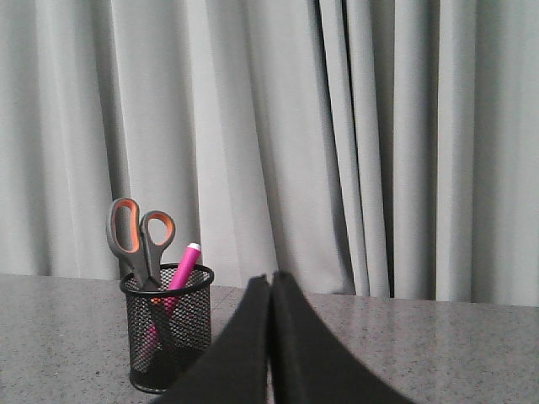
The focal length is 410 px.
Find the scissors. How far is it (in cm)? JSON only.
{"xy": [143, 257], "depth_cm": 42.8}
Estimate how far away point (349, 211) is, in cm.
61.5
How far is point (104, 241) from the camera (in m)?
0.726
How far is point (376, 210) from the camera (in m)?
0.612
